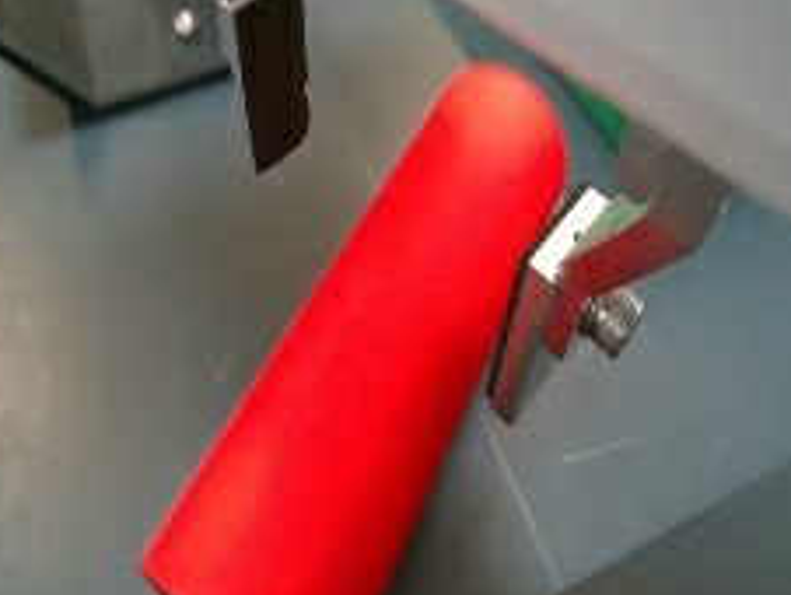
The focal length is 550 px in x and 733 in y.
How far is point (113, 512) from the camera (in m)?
0.163
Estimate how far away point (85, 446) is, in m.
0.173
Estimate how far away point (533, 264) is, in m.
0.115
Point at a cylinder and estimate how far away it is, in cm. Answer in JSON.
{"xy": [281, 551], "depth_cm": 11.0}
